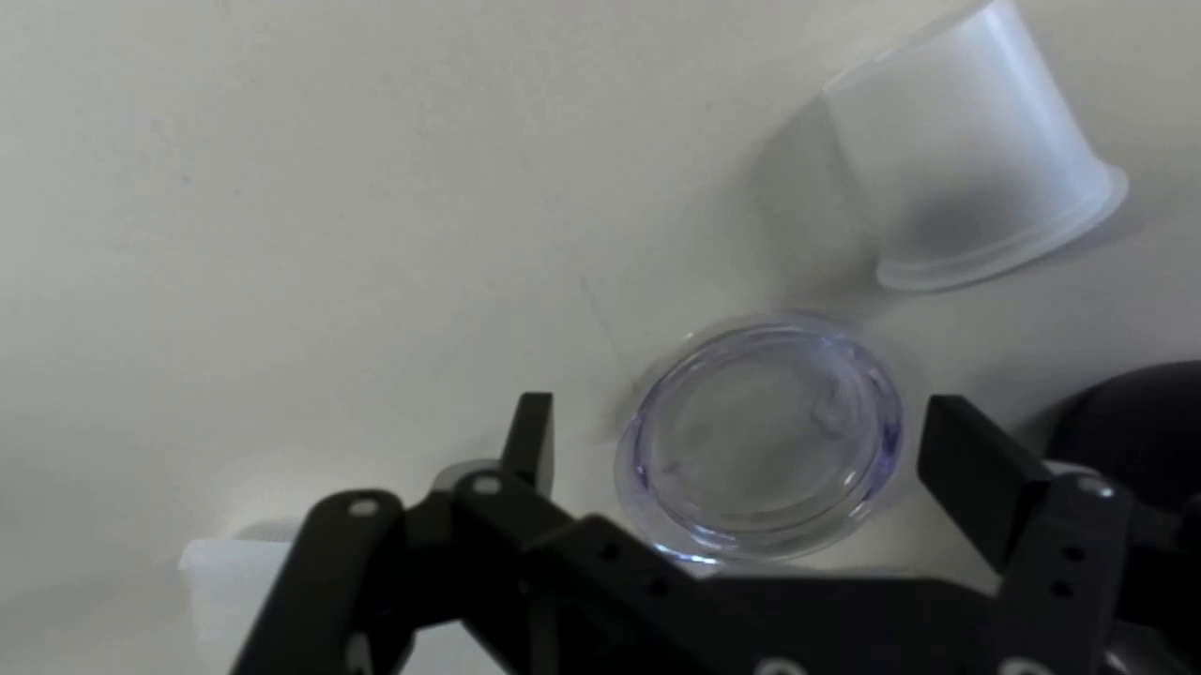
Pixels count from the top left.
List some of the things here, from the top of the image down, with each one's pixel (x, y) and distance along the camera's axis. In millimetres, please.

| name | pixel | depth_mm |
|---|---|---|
| translucent plastic cup | [966, 158] | 131 |
| black round object | [1140, 429] | 191 |
| clear plastic lid | [772, 437] | 203 |

